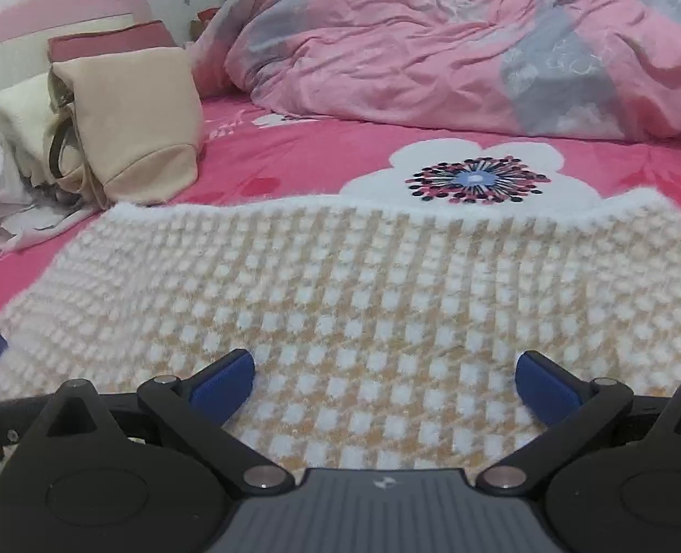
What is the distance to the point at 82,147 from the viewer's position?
0.413 metres

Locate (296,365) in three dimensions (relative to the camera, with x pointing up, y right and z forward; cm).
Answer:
(-3.1, -1.6, 14.0)

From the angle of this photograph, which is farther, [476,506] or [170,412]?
[170,412]

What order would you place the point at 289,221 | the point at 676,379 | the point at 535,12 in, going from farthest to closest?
the point at 535,12, the point at 289,221, the point at 676,379

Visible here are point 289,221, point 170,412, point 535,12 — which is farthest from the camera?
point 535,12

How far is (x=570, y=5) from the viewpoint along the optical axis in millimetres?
527

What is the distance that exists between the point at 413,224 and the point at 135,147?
1.357 feet

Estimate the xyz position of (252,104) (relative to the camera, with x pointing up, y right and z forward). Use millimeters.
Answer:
(398, -214, 881)

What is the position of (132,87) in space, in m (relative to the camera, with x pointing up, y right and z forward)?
(0.255, -0.295, 0.468)

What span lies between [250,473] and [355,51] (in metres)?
0.772

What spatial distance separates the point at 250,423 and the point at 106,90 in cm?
50.8

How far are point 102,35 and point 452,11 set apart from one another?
1.228 m

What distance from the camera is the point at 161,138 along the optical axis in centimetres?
47.9

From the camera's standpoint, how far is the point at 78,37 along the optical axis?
100.1 cm

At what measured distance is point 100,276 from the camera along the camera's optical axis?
0.230 metres

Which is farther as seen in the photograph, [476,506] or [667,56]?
[667,56]

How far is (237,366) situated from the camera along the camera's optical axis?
12.3cm

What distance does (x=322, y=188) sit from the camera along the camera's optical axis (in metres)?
0.412

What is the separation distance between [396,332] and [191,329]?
83mm

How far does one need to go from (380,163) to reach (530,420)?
0.373 meters

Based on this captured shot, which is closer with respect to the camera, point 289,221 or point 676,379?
point 676,379

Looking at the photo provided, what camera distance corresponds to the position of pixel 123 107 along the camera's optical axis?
45.1cm

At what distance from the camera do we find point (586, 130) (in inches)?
16.52
